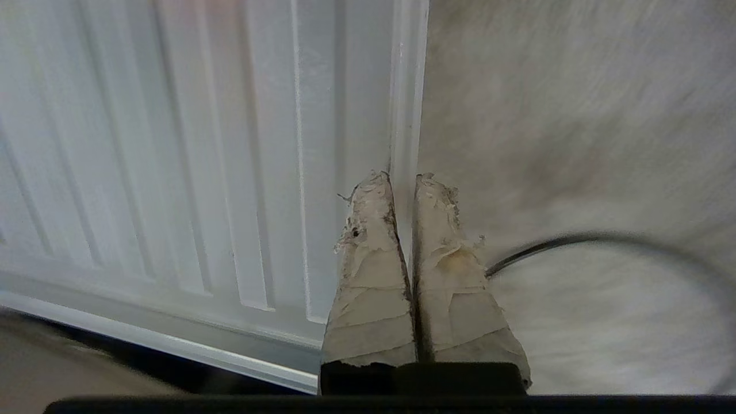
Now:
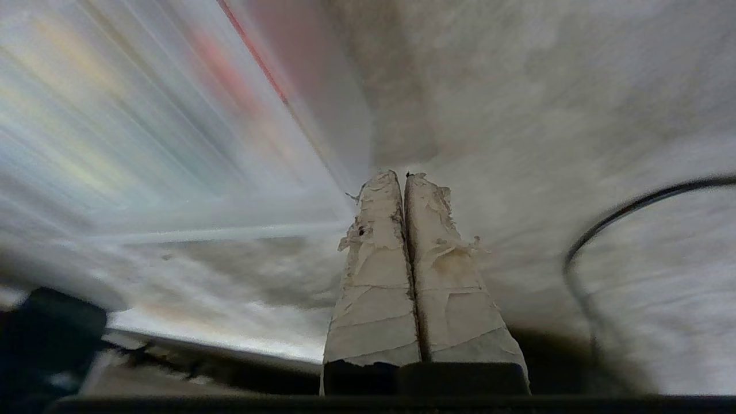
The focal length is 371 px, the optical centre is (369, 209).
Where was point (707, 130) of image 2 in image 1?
[604, 188]
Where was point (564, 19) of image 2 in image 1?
[495, 41]
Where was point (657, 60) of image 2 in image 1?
[570, 106]
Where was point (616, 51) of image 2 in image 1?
[536, 87]
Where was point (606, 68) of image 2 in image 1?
[526, 102]
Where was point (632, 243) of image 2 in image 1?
[529, 289]
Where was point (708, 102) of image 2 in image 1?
[607, 160]
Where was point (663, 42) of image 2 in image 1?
[576, 90]
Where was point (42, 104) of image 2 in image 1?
out of view
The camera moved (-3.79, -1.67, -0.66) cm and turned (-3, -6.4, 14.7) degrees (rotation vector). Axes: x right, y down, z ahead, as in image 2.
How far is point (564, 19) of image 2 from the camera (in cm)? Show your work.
In image 1: (495, 41)
Lens distortion: small
With the camera's turn undone = (495, 41) rotated by (3, 6.4, -14.7) degrees = (493, -24)
Parallax in x = 493 − 564 = -71 px
Pixels from centre = 493 − 369 = 124 px
Depth = (focal length × move right − pixels from centre × move ahead) / parallax = (371 × (-3.79) − 124 × (-0.66)) / (-71) = (-1406.09 − (-81.84)) / (-71) = -1324.25 / (-71) = 18.7 cm
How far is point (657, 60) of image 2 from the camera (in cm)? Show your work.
In image 1: (570, 106)
Lens distortion: small
With the camera's turn undone = (570, 106) rotated by (3, 6.4, -14.7) degrees = (592, 19)
Parallax in x = 592 − 657 = -65 px
Pixels from centre = 592 − 369 = 223 px
Depth = (focal length × move right − pixels from centre × move ahead) / parallax = (371 × (-3.79) − 223 × (-0.66)) / (-65) = (-1406.09 − (-147.18)) / (-65) = -1258.91 / (-65) = 19.4 cm
